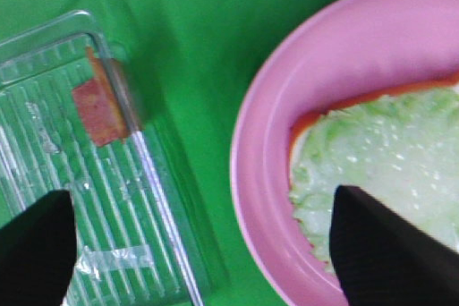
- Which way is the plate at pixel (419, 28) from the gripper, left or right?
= right
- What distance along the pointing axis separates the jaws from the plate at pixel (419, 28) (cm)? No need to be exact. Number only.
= 13
